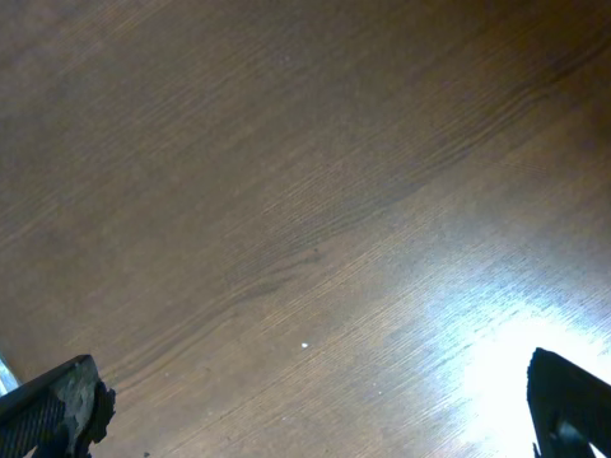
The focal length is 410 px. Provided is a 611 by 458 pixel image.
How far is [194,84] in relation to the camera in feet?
1.243

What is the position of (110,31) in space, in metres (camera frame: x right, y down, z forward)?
(-0.181, -0.183, 0.375)

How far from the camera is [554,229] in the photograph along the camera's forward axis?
39.5 cm

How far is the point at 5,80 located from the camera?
1.217 feet

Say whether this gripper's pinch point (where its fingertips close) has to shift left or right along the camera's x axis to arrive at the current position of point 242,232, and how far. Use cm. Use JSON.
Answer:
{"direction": "left", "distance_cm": 5.7}

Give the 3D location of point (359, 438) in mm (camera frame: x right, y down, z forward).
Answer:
(51, 199, 392)

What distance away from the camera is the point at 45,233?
0.375m

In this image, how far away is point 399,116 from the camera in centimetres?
38.7

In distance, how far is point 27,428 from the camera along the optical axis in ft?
0.216

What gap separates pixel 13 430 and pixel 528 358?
432mm

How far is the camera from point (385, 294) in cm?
39.0

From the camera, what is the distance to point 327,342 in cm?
38.9

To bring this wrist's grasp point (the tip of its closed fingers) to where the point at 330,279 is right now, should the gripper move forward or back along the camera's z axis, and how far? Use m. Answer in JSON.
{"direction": "forward", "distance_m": 0.293}

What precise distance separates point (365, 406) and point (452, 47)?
34.8 centimetres

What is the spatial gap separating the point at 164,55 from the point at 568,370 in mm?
395

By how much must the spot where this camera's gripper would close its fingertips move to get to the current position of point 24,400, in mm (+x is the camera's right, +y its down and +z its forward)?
(-49, -3, -21)

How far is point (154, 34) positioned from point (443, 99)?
0.275 m

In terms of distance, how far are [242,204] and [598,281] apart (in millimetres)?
348

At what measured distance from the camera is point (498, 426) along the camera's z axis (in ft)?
1.305

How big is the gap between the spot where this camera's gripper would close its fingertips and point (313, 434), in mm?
336

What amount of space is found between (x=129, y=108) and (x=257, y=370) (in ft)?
0.891

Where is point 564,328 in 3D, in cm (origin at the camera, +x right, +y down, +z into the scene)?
(24.8, 9.6, 39.8)
